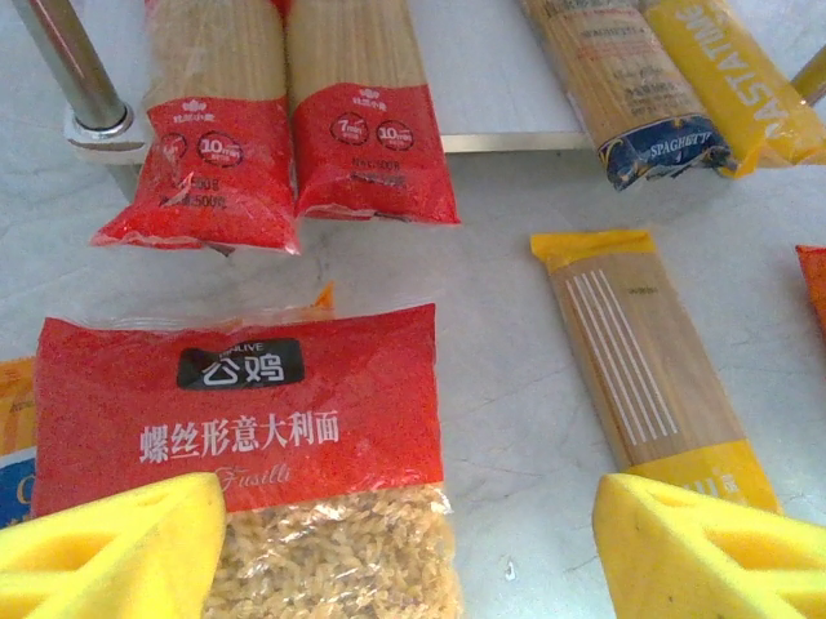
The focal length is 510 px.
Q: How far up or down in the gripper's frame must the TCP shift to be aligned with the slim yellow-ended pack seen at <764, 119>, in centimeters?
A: up by 4.4 centimeters
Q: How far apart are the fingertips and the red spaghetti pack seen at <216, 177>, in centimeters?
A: about 18.5 centimeters
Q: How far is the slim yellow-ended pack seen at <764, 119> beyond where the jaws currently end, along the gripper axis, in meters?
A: about 0.256 meters
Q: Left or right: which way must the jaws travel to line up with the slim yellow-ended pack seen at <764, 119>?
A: right
